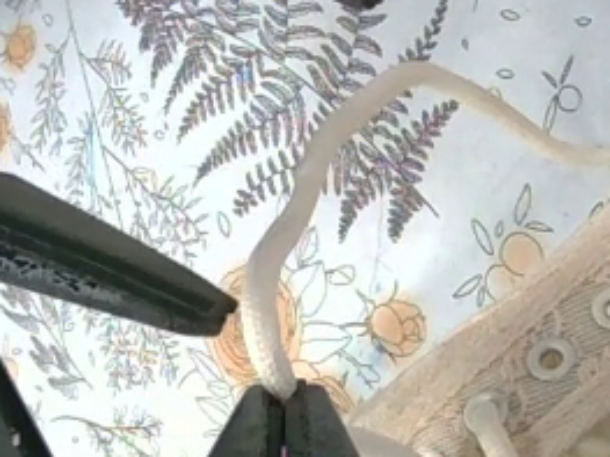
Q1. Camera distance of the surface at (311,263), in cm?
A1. It's roughly 31.1 centimetres from the lens.

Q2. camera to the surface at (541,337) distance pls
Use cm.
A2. I'd estimate 19.2 centimetres.

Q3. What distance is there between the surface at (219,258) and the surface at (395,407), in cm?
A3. ~14.6 centimetres

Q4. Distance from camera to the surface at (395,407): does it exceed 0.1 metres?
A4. Yes.

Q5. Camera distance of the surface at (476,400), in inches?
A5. Around 7.5 inches.

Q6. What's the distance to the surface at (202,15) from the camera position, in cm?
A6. Maybe 34.9 centimetres.

